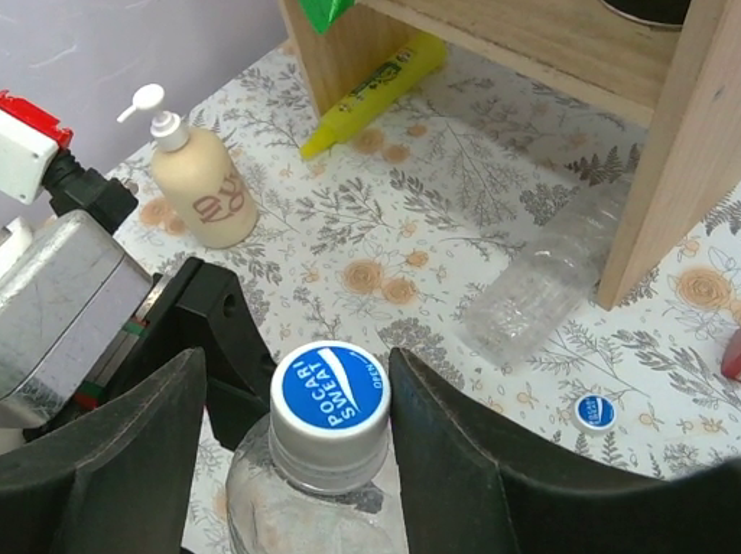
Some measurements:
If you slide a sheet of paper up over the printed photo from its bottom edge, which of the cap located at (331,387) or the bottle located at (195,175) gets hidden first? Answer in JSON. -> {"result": "the cap"}
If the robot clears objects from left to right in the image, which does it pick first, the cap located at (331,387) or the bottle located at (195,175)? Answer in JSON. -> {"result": "the bottle"}
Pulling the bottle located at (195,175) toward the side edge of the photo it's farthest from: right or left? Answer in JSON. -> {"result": "right"}
